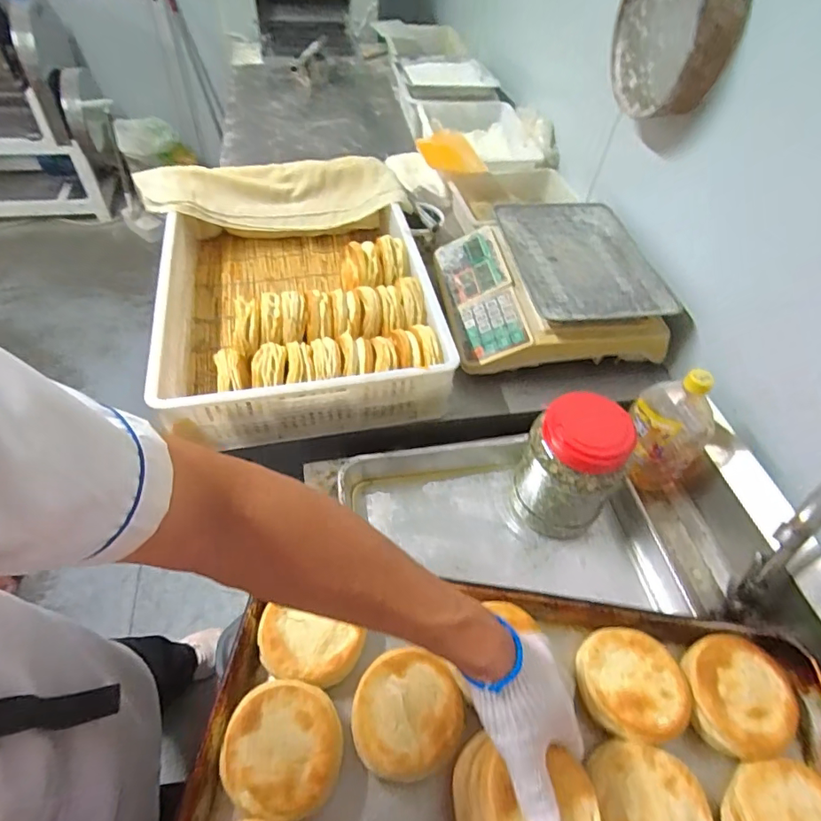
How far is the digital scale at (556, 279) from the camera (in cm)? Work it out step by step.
Edges: (443, 306), (681, 308)
Real size ≈ 42.7 cm
Size in the image = √((681 - 443)² + (308 - 306)²) = 238 px
Focal length ≈ 490 px
Depth = focal length · real size / size in the image = 490 · 42.7 / 238 = 87.9 cm
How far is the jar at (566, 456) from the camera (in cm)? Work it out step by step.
Edges: (600, 394), (544, 536)
Real size ≈ 19.4 cm
Size in the image = √((600 - 544)² + (536 - 394)²) = 153 px
Depth = focal length · real size / size in the image = 490 · 19.4 / 153 = 62.1 cm
